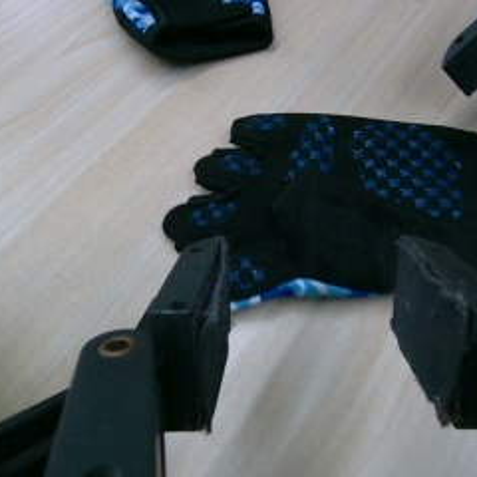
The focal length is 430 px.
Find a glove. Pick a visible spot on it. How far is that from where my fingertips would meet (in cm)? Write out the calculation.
Where the fingertips would meet: at (317, 267), depth ~ 11.4 cm
Glove: at (191, 30), depth ~ 21.4 cm
Forward = object depth - fingertip depth = 21.4 - 11.4 = 10.0 cm
Right of the fingertips ~ -5.4 cm
Down from the fingertips ~ -11.1 cm
Distance = sqrt(forward**2 + right**2 + down**2) = sqrt(10.0**2 + (-5.4)**2 + (-11.1)**2) = 15.9 cm
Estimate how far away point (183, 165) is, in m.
0.186
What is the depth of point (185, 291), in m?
0.077
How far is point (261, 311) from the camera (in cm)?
15.2
